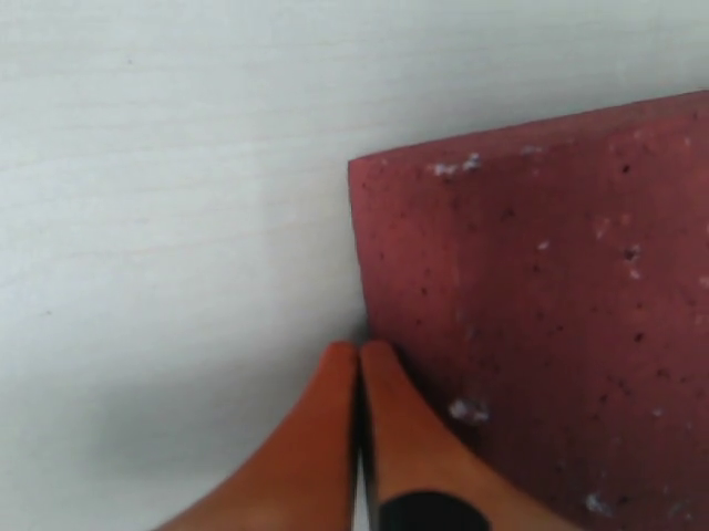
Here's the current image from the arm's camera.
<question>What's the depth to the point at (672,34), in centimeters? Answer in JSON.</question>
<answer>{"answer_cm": 15.5}</answer>
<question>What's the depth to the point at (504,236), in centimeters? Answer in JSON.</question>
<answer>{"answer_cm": 8.3}</answer>
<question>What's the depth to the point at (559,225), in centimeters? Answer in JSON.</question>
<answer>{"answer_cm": 8.5}</answer>
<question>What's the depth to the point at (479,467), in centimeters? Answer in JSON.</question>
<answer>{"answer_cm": 7.1}</answer>
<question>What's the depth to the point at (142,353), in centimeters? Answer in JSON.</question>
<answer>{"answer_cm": 12.4}</answer>
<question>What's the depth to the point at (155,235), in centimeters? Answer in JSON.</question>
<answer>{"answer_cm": 12.1}</answer>
